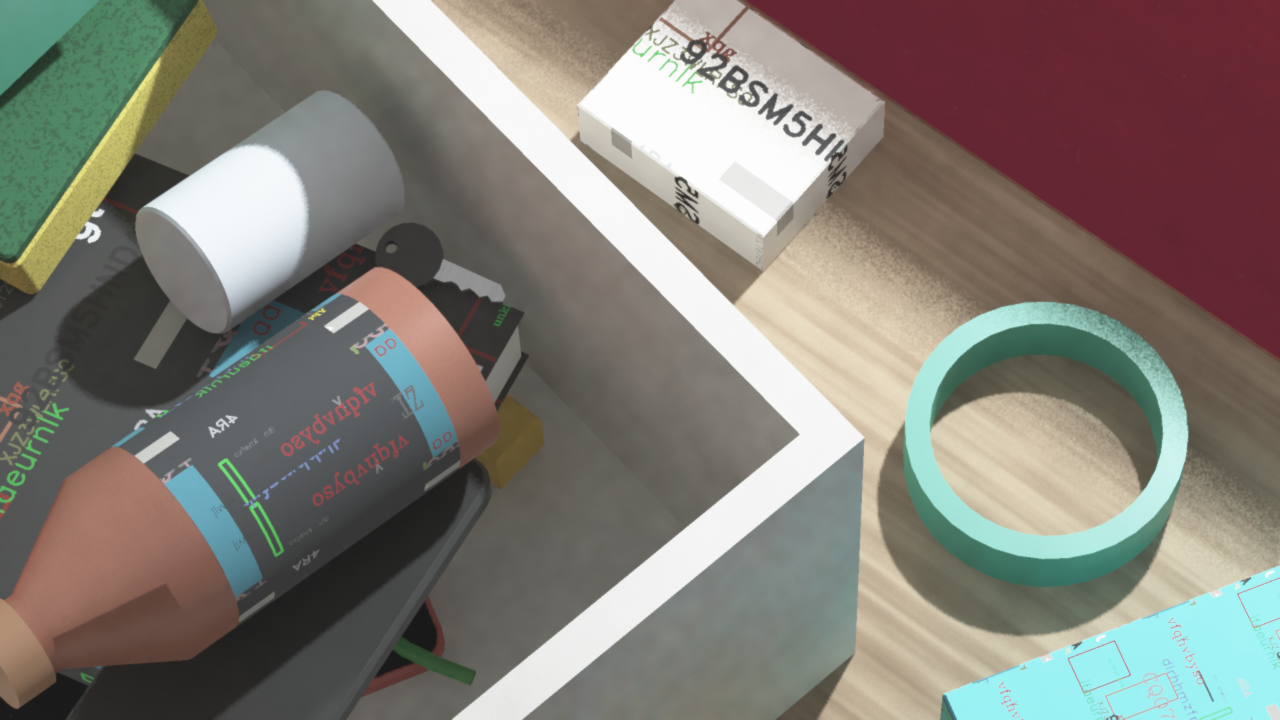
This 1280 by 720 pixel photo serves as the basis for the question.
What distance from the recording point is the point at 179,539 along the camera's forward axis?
123.1 cm

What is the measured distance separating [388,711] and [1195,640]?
0.26m

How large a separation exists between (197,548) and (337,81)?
0.739 ft

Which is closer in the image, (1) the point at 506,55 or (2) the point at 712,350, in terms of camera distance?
(2) the point at 712,350

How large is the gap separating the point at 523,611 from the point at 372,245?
0.474 feet

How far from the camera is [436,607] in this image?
1.41 m

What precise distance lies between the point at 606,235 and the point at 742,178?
0.18 m

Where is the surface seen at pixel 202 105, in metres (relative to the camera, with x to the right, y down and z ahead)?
(-0.151, -0.088, 1.487)

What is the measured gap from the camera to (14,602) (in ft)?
4.07

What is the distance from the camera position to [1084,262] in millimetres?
1454

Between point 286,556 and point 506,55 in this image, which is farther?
point 506,55

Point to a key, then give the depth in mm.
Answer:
(429, 262), 1356 mm

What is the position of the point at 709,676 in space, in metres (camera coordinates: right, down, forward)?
(0.021, 0.096, 1.304)

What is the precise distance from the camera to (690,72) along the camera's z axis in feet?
4.79

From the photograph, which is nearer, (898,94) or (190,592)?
(190,592)

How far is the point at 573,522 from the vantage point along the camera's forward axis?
4.646ft

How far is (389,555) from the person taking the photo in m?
1.30

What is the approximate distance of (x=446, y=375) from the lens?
49.79 inches
